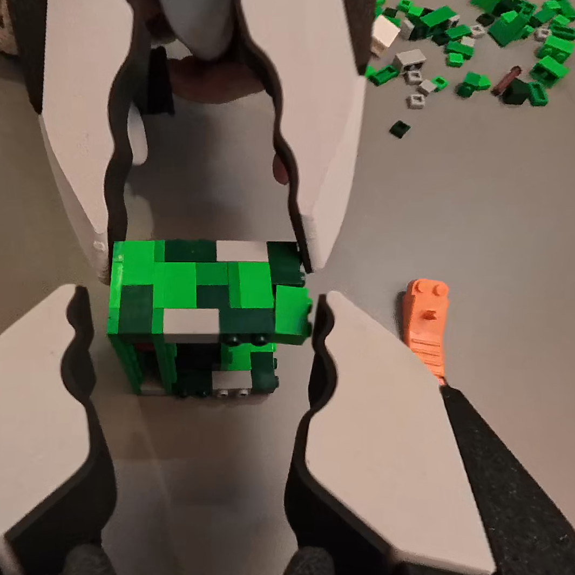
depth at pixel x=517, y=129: 29 centimeters.
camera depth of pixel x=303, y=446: 8 centimeters.
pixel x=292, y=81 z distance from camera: 13 centimeters.
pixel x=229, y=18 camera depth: 16 centimeters.
